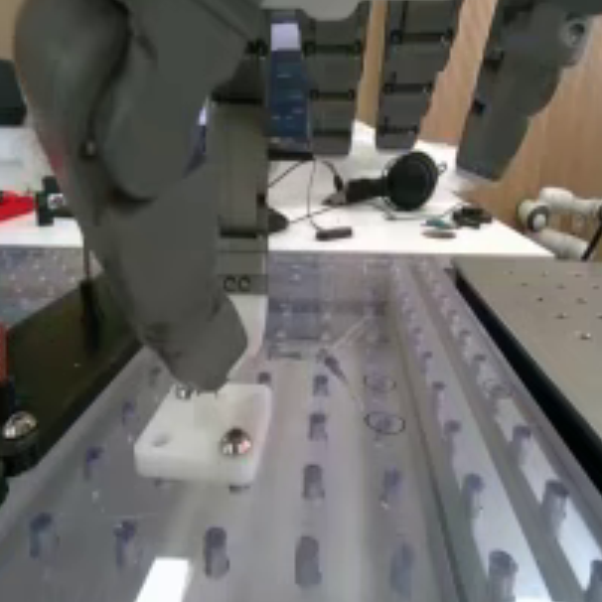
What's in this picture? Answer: A grey robot hand reaches down to a small white block with shiny metal balls or screw heads on a clear perforated plate, with a white table holding black headphones and cables behind it.
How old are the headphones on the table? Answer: Can't tell from the photo.
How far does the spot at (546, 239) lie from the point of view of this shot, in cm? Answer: Approx. 231.7 centimeters
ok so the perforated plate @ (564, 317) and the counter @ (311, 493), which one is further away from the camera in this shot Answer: The perforated plate
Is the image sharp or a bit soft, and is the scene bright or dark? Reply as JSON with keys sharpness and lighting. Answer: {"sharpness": "a bit soft", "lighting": "bright"}
